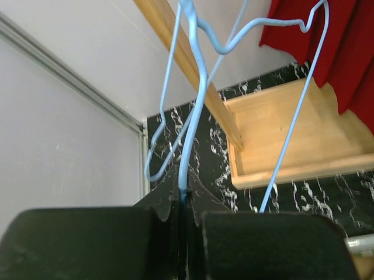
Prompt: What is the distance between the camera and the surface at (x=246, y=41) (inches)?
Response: 22.4 inches from the camera.

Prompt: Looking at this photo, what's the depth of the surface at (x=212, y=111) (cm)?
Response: The camera is 41.5 centimeters from the surface at (x=212, y=111).

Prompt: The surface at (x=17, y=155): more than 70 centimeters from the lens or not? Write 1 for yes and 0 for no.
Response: 0

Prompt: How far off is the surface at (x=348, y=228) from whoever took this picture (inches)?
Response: 17.9 inches, roughly.

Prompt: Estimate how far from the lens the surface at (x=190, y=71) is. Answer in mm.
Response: That's 312 millimeters.

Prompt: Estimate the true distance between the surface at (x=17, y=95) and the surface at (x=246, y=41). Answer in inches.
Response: About 20.8 inches apart.

